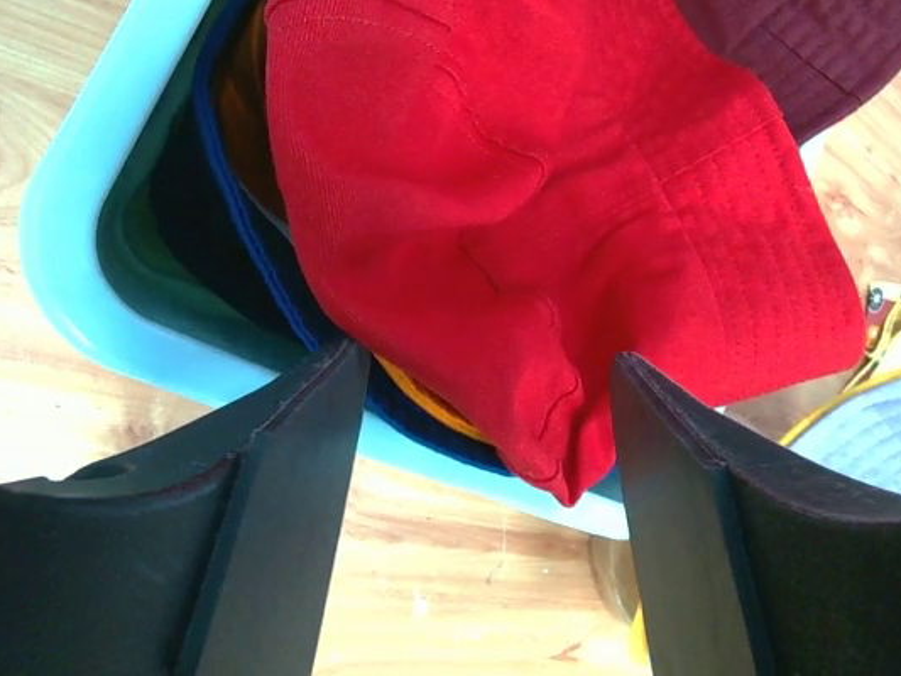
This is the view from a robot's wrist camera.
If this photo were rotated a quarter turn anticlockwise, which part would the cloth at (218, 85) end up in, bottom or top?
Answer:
bottom
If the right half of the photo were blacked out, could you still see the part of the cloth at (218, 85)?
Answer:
yes
